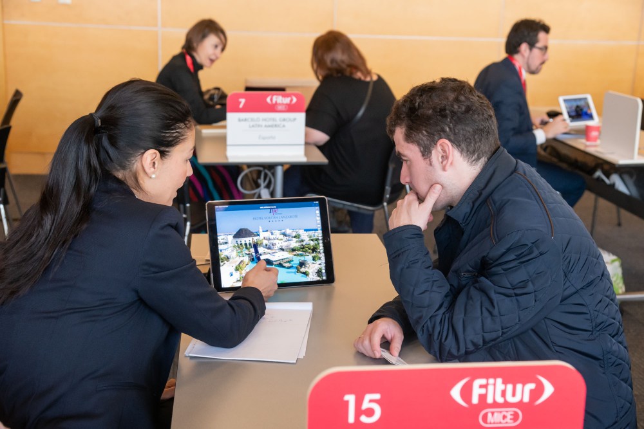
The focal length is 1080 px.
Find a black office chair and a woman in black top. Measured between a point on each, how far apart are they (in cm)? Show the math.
Black office chair: pixel (388, 191), depth ≈ 449.5 cm
Woman in black top: pixel (344, 131), depth ≈ 445.7 cm
Offset across the image ≈ 30.7 cm
Depth offset = 449.5 - 445.7 = 3.8 cm
Total distance = √(offset across the image² + depth offset²) = √(30.7² + 3.8²) = 30.9 cm
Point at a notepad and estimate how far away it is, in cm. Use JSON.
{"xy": [267, 337], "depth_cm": 280.9}
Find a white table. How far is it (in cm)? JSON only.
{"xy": [217, 155], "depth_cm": 423.0}
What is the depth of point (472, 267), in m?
2.688
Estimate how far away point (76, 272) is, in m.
2.603
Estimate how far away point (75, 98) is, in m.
6.183
